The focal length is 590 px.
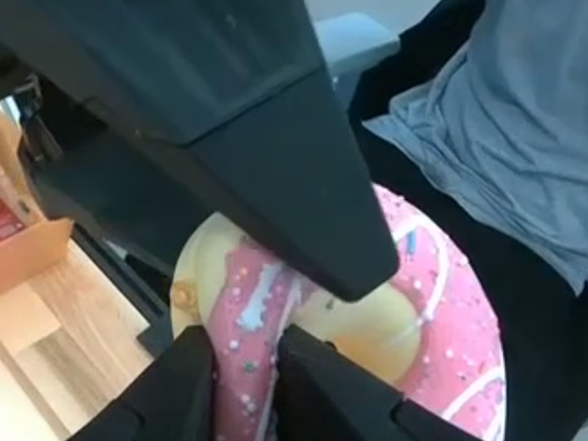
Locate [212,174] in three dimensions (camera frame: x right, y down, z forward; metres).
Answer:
(-0.013, -0.007, 0.089)

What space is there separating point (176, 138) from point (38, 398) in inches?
14.23

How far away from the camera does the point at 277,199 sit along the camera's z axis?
0.093m

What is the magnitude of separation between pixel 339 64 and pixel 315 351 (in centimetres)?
83.1

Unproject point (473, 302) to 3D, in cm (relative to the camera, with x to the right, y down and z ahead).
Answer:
(3.2, 1.5, 11.4)

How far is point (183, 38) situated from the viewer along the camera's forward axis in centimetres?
9.0

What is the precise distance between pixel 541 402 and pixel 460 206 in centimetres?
26.7

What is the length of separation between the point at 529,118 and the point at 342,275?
80.1 cm

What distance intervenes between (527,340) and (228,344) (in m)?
0.769

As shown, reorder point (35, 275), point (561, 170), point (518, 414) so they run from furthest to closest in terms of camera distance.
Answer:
point (561, 170) → point (518, 414) → point (35, 275)

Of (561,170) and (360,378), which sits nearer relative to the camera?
(360,378)

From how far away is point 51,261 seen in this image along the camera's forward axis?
44.8 cm

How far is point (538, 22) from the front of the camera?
0.821m

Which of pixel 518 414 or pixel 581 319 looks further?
pixel 581 319

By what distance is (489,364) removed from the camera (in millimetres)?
111

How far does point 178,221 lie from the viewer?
0.467 ft

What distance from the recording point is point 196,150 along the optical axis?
0.287 ft

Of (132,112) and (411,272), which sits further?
(411,272)

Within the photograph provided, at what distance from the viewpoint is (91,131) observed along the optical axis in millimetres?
150

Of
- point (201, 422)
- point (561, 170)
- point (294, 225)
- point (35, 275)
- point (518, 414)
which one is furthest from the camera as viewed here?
point (561, 170)

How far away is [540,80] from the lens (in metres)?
0.823

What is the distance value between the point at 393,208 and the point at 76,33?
0.215 ft

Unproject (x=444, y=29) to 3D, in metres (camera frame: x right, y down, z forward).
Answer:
(0.240, -0.313, 1.033)
